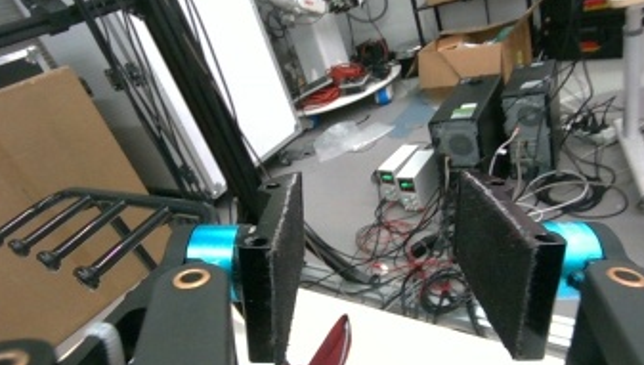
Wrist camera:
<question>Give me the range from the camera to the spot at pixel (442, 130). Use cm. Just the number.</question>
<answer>139</answer>
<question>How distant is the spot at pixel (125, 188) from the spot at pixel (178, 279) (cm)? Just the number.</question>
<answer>192</answer>
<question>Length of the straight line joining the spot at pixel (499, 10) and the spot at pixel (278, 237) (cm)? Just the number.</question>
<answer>314</answer>
